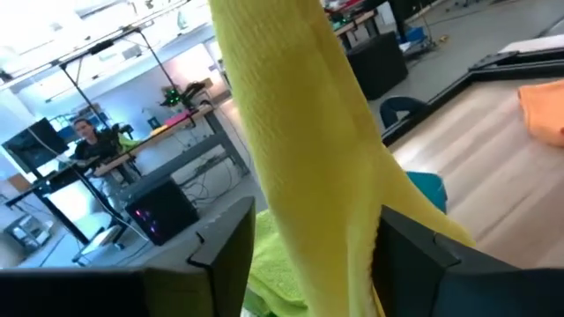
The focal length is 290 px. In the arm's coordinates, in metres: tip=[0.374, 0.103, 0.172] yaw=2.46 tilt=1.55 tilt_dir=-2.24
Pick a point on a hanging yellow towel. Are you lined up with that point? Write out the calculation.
Hanging yellow towel: pixel (300, 150)
Going straight down, the gripper lands at: (310, 210)
Error right in the picture ≈ 0.007 m (measured parallel to the ground, though from here the point appears left of the landing spot)
Error up in the picture ≈ -0.001 m
Picture right, in the arm's axes = (cos(yaw), sin(yaw)) = (cos(2.46), sin(2.46)) = (-0.777, 0.630)
Picture up, in the arm's axes = (-sin(yaw), cos(yaw)) = (-0.630, -0.777)
Move = error right × picture right + error up × picture up = 0.007 × (-0.777, 0.630) + (-0.001) × (-0.630, -0.777) = (-0.005, 0.005) m
Target = tip + move = (0.374, 0.103) + (-0.005, 0.005) = (0.369, 0.108) m
Length of the move = √((-0.005)² + 0.005²) = 0.007 m
Lined up (within 0.02 m)? 0.007 < 0.02, so yes
